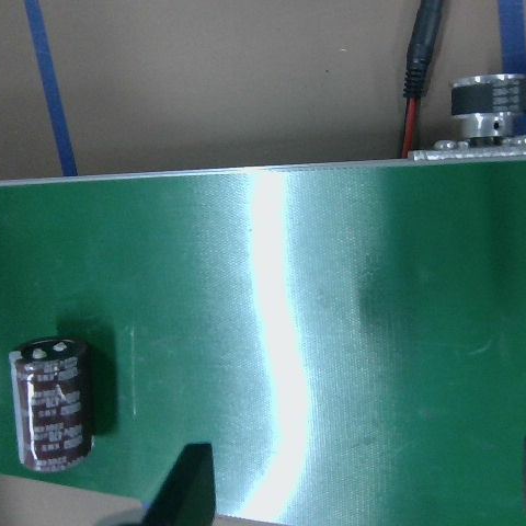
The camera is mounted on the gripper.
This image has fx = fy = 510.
| camera depth of the capacitor near x=50, y=367 | 212 millimeters. |
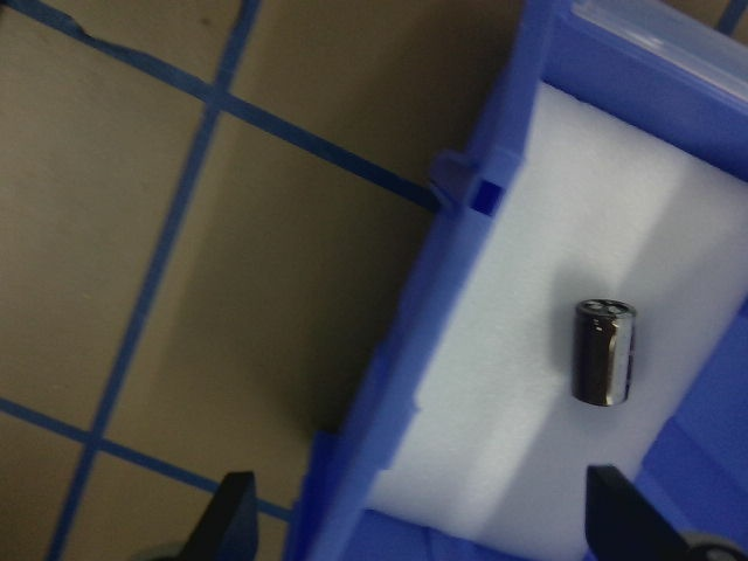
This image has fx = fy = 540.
| camera depth of the capacitor near x=603, y=321 | 307 millimeters. |
